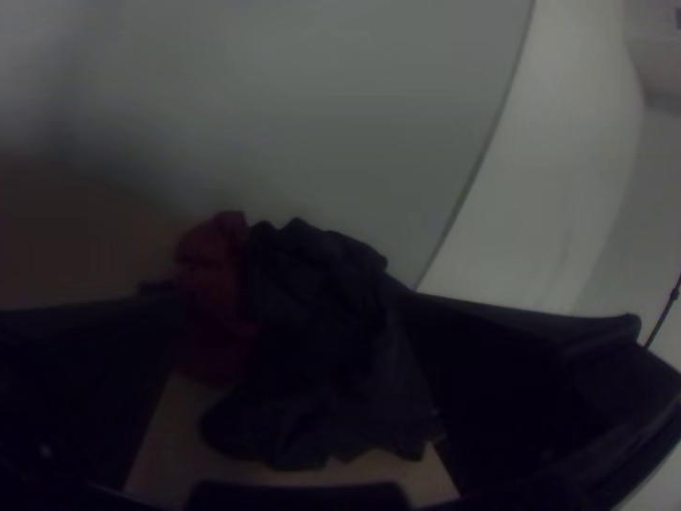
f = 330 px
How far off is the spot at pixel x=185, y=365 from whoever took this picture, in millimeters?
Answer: 244 millimeters
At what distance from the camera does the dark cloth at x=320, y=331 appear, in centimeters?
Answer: 28.1 centimeters
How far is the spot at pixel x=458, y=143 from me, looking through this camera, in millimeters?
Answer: 728 millimeters
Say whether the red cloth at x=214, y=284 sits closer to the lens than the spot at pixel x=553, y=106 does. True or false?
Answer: true
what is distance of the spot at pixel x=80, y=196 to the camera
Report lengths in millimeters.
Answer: 380 millimeters
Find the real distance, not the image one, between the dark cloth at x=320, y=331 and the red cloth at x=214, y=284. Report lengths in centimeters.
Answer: 10.3 centimeters
